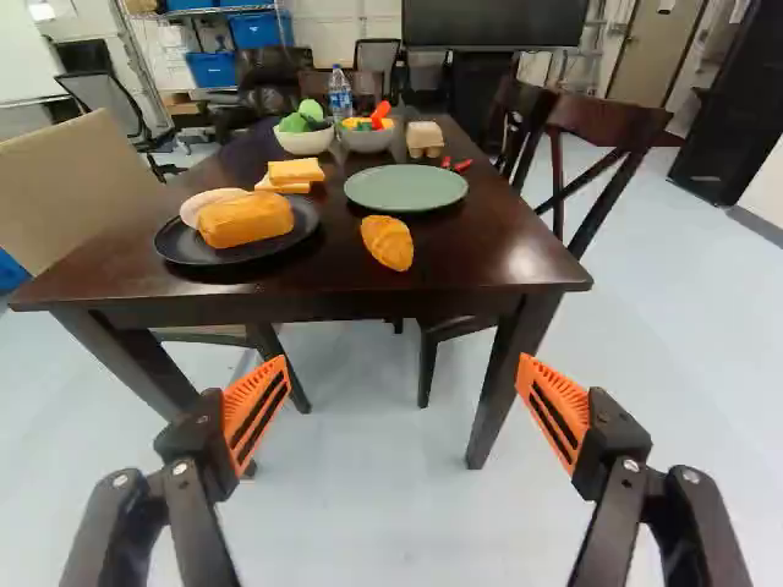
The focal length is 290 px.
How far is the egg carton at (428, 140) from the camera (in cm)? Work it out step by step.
Actual span ≈ 9.9 cm
Edges: (406, 140), (443, 140)
Span in the image = 443 - 406 = 37 px
Depth = focal length * actual span / span in the image = 290 * 9.9 / 37 = 77.6 cm
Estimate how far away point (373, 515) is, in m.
0.799
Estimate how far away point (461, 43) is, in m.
2.612
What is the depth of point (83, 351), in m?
1.216
